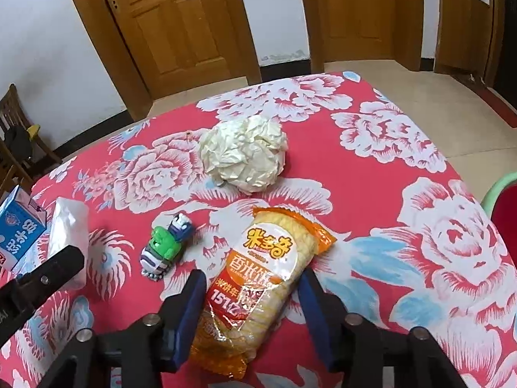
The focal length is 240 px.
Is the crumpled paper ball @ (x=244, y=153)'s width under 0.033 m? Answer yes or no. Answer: No.
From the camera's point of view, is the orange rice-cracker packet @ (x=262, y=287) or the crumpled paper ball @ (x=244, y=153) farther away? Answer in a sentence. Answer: Looking at the crumpled paper ball @ (x=244, y=153) and the orange rice-cracker packet @ (x=262, y=287), the one further back is the crumpled paper ball.
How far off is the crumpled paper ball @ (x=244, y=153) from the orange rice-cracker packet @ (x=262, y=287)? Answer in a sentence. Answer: Going straight from the orange rice-cracker packet @ (x=262, y=287) to the crumpled paper ball @ (x=244, y=153) covers 0.081 m.
